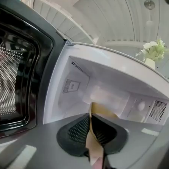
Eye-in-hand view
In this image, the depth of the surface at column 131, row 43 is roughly 51.8 inches.
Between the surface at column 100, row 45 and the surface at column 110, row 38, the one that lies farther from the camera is the surface at column 100, row 45.
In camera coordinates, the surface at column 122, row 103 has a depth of 11.9 inches.
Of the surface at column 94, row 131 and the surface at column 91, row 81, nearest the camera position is the surface at column 94, row 131.
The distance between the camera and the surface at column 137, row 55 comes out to 11.4 inches.
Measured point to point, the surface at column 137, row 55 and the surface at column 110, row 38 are 89.8 inches apart.
